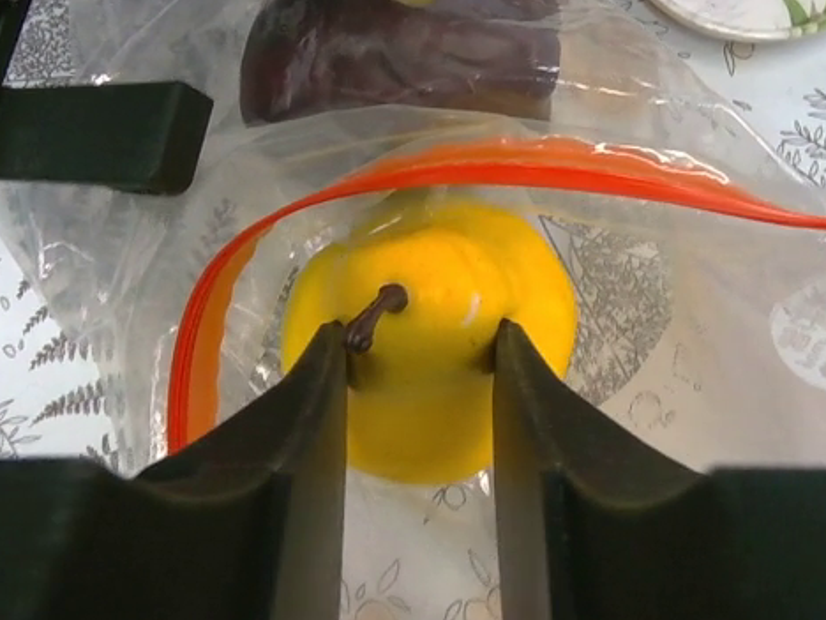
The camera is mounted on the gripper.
If the hand keeps moving straight where it points, how far until the fingertips are level with the yellow fruit at (x=450, y=265)? Around 1.0 cm to go.
Looking at the image, how far left or right of the fingertips is the yellow fruit at (x=450, y=265)? It comes to 0.5 cm right.
